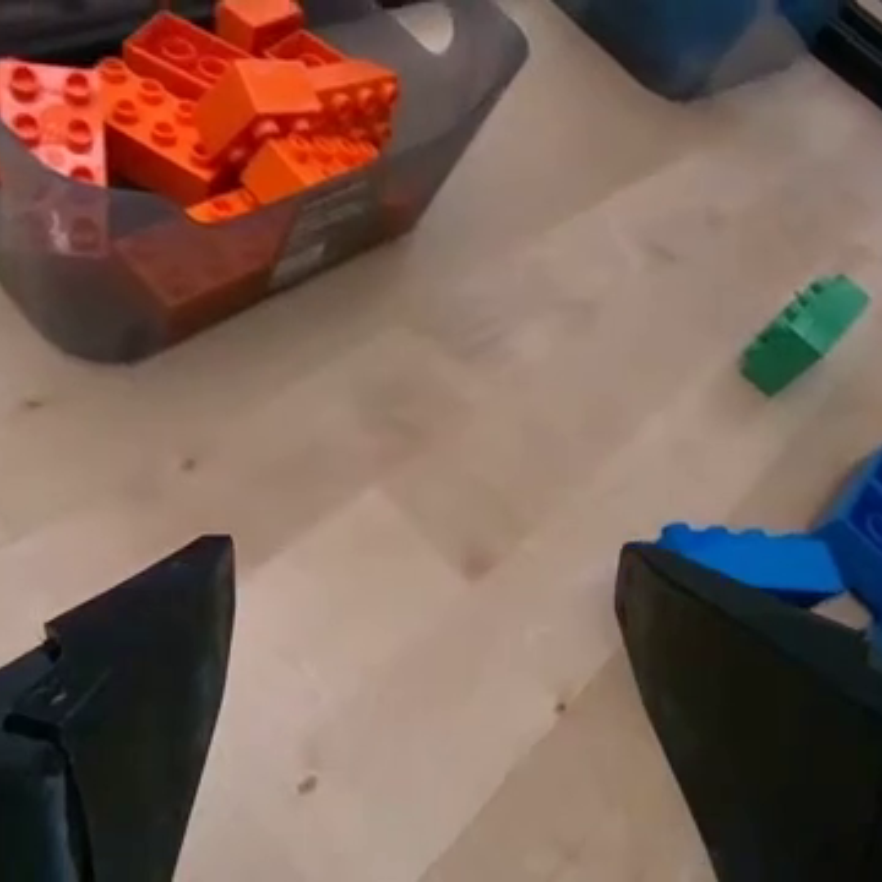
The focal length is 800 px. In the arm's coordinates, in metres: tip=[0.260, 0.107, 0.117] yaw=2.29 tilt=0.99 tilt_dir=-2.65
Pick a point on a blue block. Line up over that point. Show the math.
Blue block: at (780, 564)
Spot straight below the gripper: (238, 785)
Error right in the picture ≈ 0.171 m
Error up in the picture ≈ 0.072 m
Picture right, in the arm's axes = (cos(yaw), sin(yaw)) = (cos(2.29), sin(2.29)) = (-0.659, 0.752)
Picture up, in the arm's axes = (-sin(yaw), cos(yaw)) = (-0.752, -0.659)
Move = error right · picture right + error up · picture up = 0.171 · (-0.659, 0.752) + 0.072 · (-0.752, -0.659) = (-0.167, 0.081) m
Goal = tip + move = (0.260, 0.107) + (-0.167, 0.081) = (0.093, 0.188) m
Length of the move = √((-0.167)² + 0.081²) = 0.186 m
Lined up already (within 0.02 m)? 0.186 ≥ 0.02, so no
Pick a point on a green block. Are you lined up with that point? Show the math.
Green block: at (814, 322)
Spot straight below the gripper: (238, 785)
Error right in the picture ≈ 0.227 m
Error up in the picture ≈ 0.192 m
Picture right, in the arm's axes = (cos(yaw), sin(yaw)) = (cos(2.29), sin(2.29)) = (-0.659, 0.752)
Picture up, in the arm's axes = (-sin(yaw), cos(yaw)) = (-0.752, -0.659)
Move = error right · picture right + error up · picture up = 0.227 · (-0.659, 0.752) + 0.192 · (-0.752, -0.659) = (-0.294, 0.044) m
Goal = tip + move = (0.260, 0.107) + (-0.294, 0.044) = (-0.034, 0.151) m
Length of the move = √((-0.294)² + 0.044²) = 0.297 m
Lined up (within 0.02 m)? 0.297 ≥ 0.02, so no
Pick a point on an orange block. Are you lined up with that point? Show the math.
Orange block: at (177, 52)
Spot straight below the gripper: (238, 785)
Error right in the picture ≈ -0.054 m
Error up in the picture ≈ 0.263 m
Picture right, in the arm's axes = (cos(yaw), sin(yaw)) = (cos(2.29), sin(2.29)) = (-0.659, 0.752)
Picture up, in the arm's axes = (-sin(yaw), cos(yaw)) = (-0.752, -0.659)
Move = error right · picture right + error up · picture up = -0.054 · (-0.659, 0.752) + 0.263 · (-0.752, -0.659) = (-0.162, -0.214) m
Goal = tip + move = (0.260, 0.107) + (-0.162, -0.214) = (0.098, -0.107) m
Length of the move = √((-0.162)² + (-0.214)²) = 0.268 m
Lined up (within 0.02 m)? 0.268 ≥ 0.02, so no
